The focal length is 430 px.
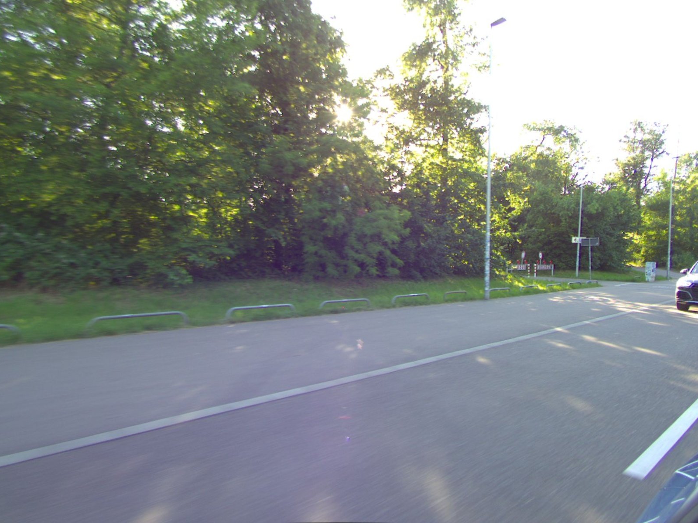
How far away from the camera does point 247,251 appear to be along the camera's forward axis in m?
17.7

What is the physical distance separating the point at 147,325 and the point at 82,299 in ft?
13.1

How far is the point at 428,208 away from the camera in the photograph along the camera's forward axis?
2247cm

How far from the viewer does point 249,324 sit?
31.4ft

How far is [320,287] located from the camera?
53.4ft

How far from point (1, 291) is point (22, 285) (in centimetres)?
49

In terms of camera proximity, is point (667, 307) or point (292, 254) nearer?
point (667, 307)

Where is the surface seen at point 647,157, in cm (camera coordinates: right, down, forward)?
(4861, -1638, 7120)

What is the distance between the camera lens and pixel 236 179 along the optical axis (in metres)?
16.5

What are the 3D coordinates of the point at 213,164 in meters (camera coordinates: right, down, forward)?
(-4.93, -3.40, 15.60)

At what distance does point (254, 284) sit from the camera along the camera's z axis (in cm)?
1527

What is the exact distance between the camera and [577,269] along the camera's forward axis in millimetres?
36679

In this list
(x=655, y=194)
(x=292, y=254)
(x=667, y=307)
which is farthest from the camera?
(x=655, y=194)

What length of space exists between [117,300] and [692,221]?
61.0m

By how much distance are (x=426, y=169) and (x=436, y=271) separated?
5.66 m

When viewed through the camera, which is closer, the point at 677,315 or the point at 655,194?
the point at 677,315

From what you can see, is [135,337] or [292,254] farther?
[292,254]

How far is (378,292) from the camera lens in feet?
55.9

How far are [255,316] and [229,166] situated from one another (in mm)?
7568

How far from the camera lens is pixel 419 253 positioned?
2224cm

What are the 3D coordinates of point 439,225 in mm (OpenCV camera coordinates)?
(4389, -1657, 21079)

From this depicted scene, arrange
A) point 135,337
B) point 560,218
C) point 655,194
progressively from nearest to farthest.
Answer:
point 135,337
point 560,218
point 655,194

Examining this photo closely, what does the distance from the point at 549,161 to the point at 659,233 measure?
27265 mm
